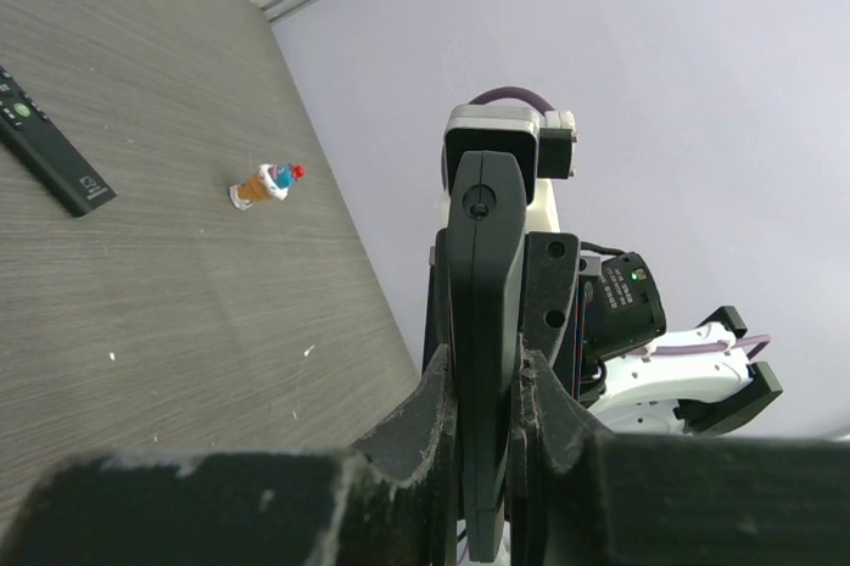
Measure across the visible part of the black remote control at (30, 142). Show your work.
Real size ≈ 3.5 cm
Opposite edges: (15, 156), (53, 122)
Apparent size = √((53 - 15)² + (156 - 122)²) = 51 px
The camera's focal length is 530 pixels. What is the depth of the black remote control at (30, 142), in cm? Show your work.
Depth = focal length · real size / apparent size = 530 · 3.5 / 51 = 36.4 cm
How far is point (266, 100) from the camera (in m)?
0.73
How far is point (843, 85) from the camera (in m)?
0.78
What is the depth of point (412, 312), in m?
0.88
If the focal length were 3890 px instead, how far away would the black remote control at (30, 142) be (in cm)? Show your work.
Depth = focal length · real size / apparent size = 3890 · 3.5 / 51 = 267.0 cm
